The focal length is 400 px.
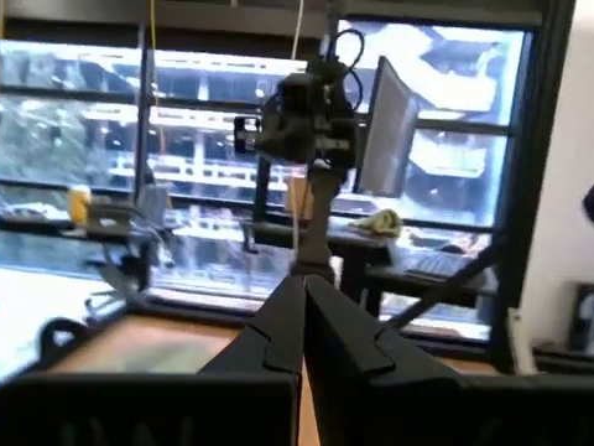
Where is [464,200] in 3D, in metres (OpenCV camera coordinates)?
(1.423, -0.195, 3.527)

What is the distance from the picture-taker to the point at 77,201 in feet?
6.885

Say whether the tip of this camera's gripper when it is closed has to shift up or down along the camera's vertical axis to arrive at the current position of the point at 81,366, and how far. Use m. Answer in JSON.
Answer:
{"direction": "down", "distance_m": 0.193}

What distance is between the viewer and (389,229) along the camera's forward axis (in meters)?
1.304

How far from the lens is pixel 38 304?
2908 mm

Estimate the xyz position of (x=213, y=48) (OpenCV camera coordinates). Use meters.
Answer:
(-0.672, -1.388, 3.162)

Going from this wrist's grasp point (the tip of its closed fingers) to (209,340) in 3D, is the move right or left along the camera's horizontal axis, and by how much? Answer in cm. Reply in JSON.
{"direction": "left", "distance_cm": 16.3}

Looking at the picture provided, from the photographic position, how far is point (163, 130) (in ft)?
10.564

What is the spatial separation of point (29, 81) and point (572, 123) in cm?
416.0

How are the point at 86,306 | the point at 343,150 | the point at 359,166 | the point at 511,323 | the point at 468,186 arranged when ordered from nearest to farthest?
the point at 343,150 → the point at 511,323 → the point at 359,166 → the point at 86,306 → the point at 468,186

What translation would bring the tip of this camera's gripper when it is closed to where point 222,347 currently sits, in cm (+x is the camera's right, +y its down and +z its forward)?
(-13.5, 20.0, 58.8)

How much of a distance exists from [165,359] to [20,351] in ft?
7.126

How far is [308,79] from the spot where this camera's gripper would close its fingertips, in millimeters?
481

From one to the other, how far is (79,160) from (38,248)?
0.846m

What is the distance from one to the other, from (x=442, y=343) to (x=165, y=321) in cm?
54.5

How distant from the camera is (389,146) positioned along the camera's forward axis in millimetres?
1400

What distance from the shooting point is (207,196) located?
327.3cm

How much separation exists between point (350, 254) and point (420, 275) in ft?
0.652

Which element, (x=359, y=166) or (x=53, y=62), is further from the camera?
(x=53, y=62)

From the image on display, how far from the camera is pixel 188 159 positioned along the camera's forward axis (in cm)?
325.0

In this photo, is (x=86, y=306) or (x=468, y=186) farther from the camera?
(x=468, y=186)

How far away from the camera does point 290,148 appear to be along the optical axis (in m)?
0.527

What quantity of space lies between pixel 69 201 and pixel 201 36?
175.7cm

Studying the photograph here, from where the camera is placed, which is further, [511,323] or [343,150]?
[511,323]

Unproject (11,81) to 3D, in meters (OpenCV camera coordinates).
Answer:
(-2.373, -1.180, 3.150)

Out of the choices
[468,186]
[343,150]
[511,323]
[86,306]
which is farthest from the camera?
[468,186]

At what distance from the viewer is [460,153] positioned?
137.12 inches
